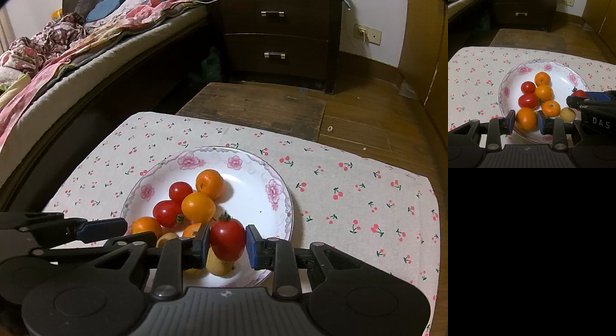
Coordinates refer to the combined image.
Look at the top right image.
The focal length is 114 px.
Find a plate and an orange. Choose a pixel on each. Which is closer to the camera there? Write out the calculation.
Plate: pixel (511, 73), depth ≈ 23.5 cm
Orange: pixel (526, 118), depth ≈ 14.6 cm
Compare the depths: 14.6 < 23.5
Closer: orange
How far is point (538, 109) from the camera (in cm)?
20.8
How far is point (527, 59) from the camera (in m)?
0.31
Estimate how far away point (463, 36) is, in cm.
47.9
